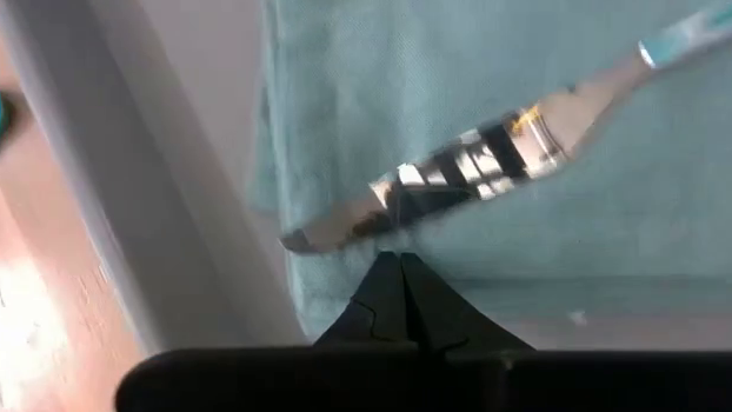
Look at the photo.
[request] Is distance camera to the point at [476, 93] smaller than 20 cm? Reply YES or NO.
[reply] YES
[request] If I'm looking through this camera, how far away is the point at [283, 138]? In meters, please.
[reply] Approx. 0.122 m
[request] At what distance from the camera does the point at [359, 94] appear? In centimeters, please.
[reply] Approx. 11.9 cm
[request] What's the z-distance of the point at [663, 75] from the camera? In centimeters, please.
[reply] Approx. 10.4 cm
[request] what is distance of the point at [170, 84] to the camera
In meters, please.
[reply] Approx. 0.137 m
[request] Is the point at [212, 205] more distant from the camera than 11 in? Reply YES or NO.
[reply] NO
